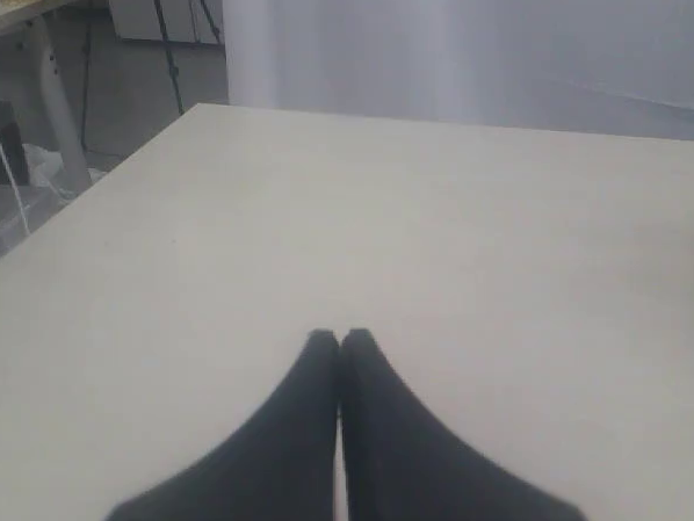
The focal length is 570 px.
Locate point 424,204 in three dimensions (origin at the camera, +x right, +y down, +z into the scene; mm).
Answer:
(70, -50, 512)

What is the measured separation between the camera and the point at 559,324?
1.260 ft

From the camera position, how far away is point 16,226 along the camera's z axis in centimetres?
140.5

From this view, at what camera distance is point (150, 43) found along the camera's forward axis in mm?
3325

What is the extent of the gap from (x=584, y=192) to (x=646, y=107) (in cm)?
38.8

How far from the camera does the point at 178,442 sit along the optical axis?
0.32m

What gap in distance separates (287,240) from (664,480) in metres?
0.30

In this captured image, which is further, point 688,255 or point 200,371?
point 688,255

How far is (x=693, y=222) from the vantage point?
1.575 feet

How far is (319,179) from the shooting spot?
0.55m

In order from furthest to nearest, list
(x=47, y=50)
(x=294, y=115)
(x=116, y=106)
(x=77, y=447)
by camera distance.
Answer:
1. (x=116, y=106)
2. (x=47, y=50)
3. (x=294, y=115)
4. (x=77, y=447)

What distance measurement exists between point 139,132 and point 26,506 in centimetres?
237.7

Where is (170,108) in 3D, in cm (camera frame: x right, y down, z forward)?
(-82.7, -71.0, 264.0)

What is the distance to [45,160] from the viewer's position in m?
1.76

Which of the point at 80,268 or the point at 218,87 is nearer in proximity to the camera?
the point at 80,268

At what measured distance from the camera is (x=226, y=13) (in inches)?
30.61

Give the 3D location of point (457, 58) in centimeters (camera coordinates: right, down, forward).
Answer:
(15.9, -28.9, 80.8)

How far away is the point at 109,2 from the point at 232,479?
149.13 inches

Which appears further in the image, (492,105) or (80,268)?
(492,105)

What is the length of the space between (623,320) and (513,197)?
0.17 metres

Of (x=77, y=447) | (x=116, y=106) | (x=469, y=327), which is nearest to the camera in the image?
(x=77, y=447)

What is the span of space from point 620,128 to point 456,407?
66.7cm

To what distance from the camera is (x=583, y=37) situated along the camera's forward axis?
0.77m
